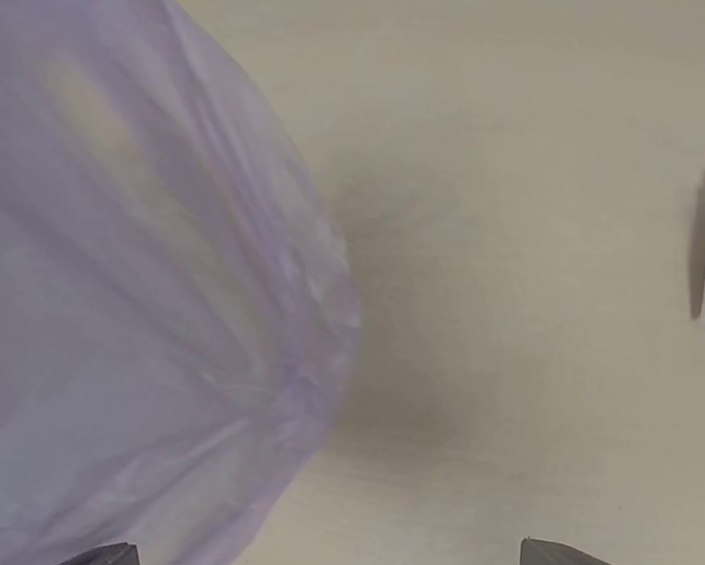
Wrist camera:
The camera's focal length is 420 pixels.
Which is the more faraway one, the spot at <319, 241> or the spot at <581, 379>?
Farther: the spot at <319, 241>

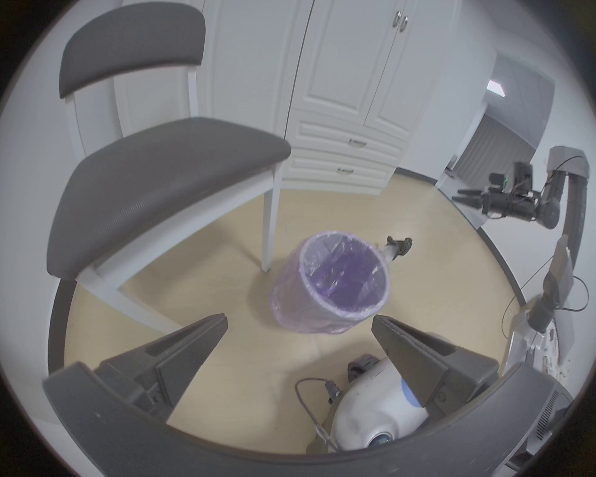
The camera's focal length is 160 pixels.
Which is the more faraway one, the spot at <313, 153> or the spot at <381, 265>?
Farther: the spot at <313, 153>

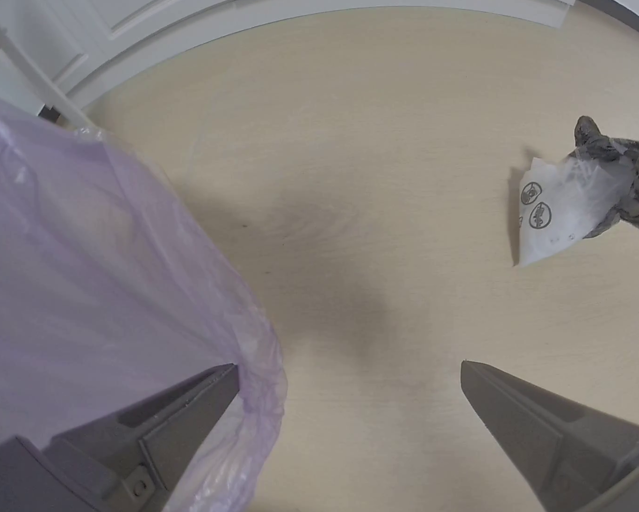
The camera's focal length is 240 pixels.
Which is the more faraway one, the spot at <214, 177> or the spot at <298, 347>?
Farther: the spot at <214, 177>

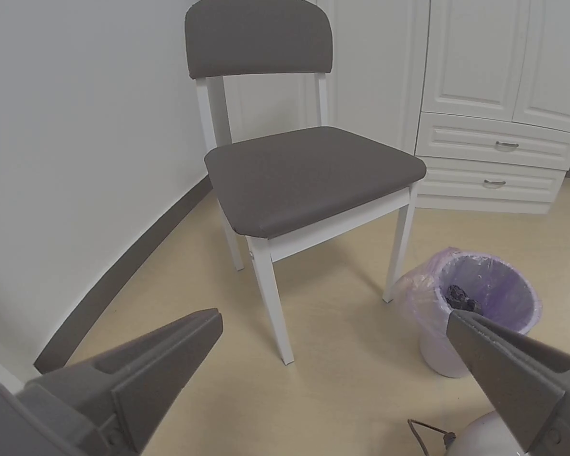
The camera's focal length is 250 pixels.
Which is the more faraway one, the spot at <279, 55> or the spot at <269, 203>?
Farther: the spot at <279, 55>

